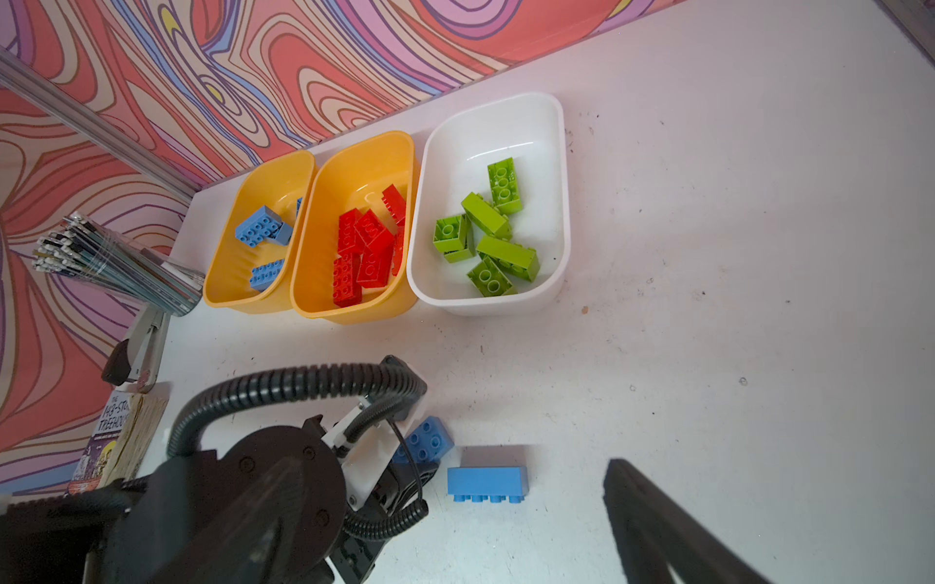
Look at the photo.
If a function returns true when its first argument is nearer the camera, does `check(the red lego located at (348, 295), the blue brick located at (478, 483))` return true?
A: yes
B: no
B
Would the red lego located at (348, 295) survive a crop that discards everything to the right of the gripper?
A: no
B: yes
B
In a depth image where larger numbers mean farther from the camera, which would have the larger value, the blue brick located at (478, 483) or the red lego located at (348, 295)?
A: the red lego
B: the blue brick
A
